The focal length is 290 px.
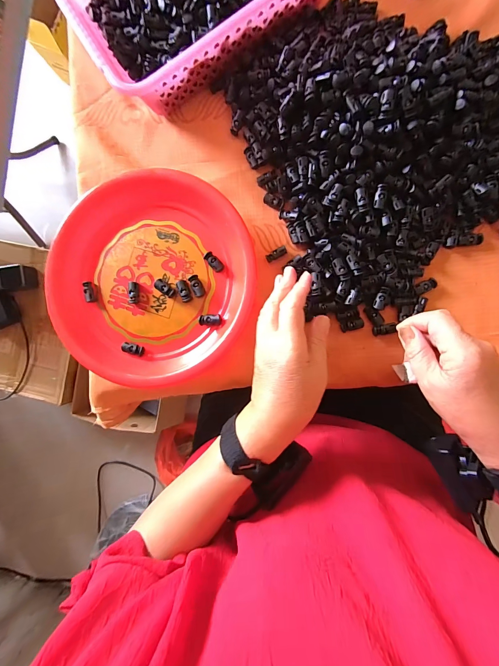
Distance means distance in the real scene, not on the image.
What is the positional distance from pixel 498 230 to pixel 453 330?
186 mm

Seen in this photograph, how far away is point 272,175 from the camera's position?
366mm

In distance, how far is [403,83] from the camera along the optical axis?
0.979 ft

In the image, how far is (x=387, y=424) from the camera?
0.387 metres

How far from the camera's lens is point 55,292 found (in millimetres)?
367

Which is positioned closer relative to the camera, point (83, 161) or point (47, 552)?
point (83, 161)

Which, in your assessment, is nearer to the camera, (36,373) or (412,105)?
(412,105)

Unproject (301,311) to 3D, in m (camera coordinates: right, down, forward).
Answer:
(0.049, -0.021, 0.276)

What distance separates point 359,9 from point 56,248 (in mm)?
480

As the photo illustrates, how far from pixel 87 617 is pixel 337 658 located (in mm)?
174

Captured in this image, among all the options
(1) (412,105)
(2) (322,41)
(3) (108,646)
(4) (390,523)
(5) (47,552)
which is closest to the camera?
(3) (108,646)

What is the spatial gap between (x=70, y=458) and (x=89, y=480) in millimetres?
98

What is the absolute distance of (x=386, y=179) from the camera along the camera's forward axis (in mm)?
330

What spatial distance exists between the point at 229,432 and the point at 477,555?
0.725ft

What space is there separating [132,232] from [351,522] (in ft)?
1.334

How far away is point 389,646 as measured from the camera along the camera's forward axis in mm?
169

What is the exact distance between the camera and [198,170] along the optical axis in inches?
15.16

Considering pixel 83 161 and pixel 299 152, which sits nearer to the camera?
pixel 299 152

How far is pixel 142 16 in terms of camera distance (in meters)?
0.344

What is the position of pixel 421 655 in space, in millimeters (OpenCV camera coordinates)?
(97, 182, 167)

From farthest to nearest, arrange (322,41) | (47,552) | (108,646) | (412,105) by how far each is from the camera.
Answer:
(47,552) > (322,41) > (412,105) > (108,646)

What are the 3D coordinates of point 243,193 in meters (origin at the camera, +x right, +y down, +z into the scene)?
(-0.008, -0.182, 0.379)

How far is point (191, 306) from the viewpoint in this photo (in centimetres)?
36.6
